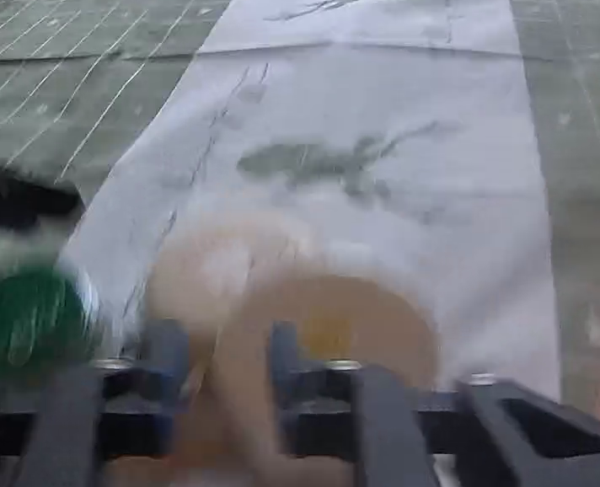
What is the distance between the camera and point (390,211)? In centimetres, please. around 38.2 centimeters
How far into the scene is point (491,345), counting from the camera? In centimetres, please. around 30.4 centimeters
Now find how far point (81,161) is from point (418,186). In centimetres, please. around 25.3 centimeters
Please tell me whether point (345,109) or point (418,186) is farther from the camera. point (345,109)
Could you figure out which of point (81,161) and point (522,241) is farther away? point (81,161)
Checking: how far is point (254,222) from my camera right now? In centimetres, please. around 33.9 centimeters
